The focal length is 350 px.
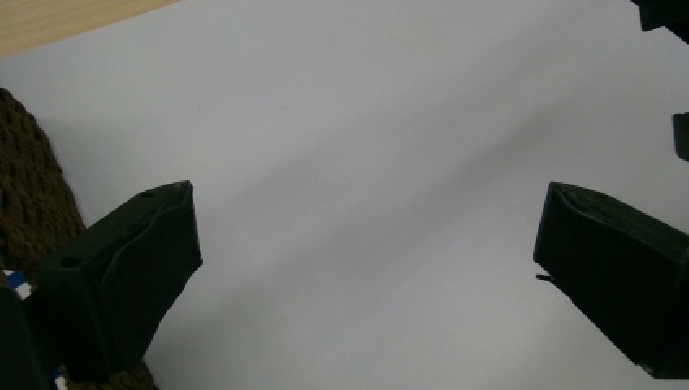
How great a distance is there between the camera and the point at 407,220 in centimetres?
25.7

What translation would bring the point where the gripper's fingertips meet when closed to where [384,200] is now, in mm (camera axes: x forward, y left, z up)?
(148, -20, 3)

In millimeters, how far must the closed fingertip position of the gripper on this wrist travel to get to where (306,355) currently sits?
137

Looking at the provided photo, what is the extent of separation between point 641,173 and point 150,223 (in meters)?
0.384

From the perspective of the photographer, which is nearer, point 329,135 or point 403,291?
point 403,291

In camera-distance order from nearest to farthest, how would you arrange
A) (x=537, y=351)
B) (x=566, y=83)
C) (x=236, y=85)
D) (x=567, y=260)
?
(x=567, y=260)
(x=537, y=351)
(x=236, y=85)
(x=566, y=83)

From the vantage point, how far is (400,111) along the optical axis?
0.296 metres

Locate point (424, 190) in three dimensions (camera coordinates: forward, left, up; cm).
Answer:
(26.9, -6.1, 0.3)

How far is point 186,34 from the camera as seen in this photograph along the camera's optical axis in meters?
0.297

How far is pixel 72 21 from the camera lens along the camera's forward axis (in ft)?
1.003

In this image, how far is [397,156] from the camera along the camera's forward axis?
0.278 metres

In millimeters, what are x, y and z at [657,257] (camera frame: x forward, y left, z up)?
(62, -55, -11)

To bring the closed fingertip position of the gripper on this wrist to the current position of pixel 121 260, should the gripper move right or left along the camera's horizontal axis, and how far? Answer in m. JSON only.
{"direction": "left", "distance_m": 0.050}

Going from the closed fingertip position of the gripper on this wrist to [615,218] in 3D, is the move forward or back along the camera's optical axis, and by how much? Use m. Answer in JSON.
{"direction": "back", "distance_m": 0.042}

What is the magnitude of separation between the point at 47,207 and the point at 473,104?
12.24 inches

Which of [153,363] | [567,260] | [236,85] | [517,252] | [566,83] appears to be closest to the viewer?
[567,260]

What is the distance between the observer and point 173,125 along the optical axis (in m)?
0.261

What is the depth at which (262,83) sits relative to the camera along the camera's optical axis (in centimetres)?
28.8

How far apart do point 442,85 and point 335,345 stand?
9.22 inches

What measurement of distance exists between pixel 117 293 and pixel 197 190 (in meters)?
0.192

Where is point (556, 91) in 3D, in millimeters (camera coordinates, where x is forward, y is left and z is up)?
(333, -202, 99)

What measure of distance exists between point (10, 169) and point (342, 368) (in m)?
0.203

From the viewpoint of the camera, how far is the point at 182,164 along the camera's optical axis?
9.84 inches

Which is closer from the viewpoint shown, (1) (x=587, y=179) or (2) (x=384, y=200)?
(2) (x=384, y=200)

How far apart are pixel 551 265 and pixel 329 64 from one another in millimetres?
266

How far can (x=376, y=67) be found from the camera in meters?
0.312
